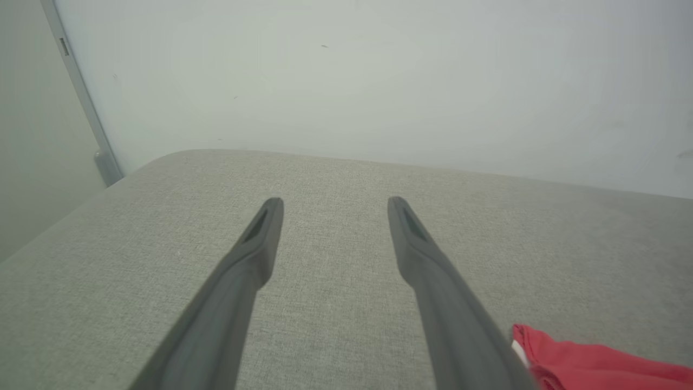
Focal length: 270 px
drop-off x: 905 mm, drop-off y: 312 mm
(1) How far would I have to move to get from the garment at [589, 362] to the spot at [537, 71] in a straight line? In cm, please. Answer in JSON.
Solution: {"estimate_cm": 54.7}
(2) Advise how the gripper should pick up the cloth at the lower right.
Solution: Pinch a raised fold gently.
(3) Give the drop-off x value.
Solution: The drop-off x value is 905 mm.
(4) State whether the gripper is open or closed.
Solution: It is open.
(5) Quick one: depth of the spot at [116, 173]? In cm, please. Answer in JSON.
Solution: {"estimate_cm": 82.9}
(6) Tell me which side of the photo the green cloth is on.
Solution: The cloth is red, not green, and it is at the lower right.
